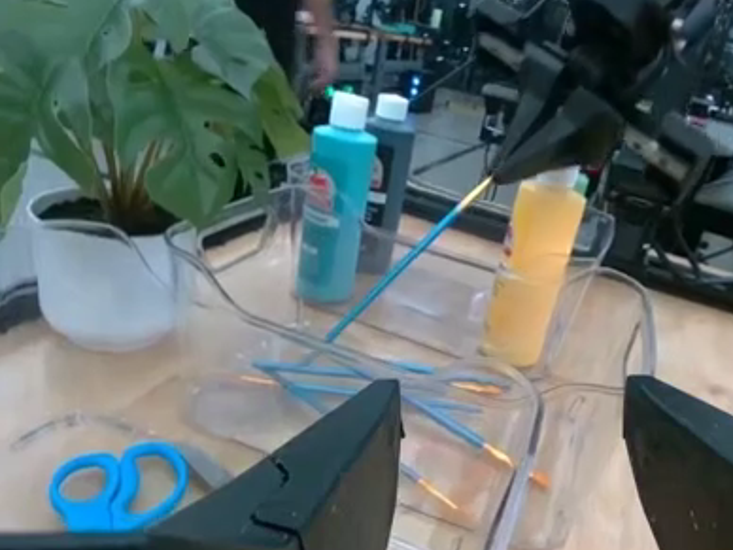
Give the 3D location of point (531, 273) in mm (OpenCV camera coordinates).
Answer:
(119, -1, 426)

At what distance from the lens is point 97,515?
0.276 meters

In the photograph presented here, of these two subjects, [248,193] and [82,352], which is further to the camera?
[82,352]

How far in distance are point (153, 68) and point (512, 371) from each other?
309 mm

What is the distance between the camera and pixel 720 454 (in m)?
0.069

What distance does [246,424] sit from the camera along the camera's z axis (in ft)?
1.192

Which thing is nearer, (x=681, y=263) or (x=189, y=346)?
(x=189, y=346)

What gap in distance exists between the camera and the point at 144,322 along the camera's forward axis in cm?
40.4

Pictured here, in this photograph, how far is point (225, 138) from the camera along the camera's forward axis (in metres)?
0.338

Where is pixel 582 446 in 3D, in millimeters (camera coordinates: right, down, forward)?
(143, 114, 385)

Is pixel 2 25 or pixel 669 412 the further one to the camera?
pixel 2 25

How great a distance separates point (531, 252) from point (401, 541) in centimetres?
21.9

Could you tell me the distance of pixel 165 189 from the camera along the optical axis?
30.4 centimetres

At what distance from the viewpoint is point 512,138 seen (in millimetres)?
374

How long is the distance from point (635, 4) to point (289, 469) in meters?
0.342

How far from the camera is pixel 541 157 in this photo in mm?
373

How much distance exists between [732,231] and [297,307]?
2.584 ft

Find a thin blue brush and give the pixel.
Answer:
[410,256]
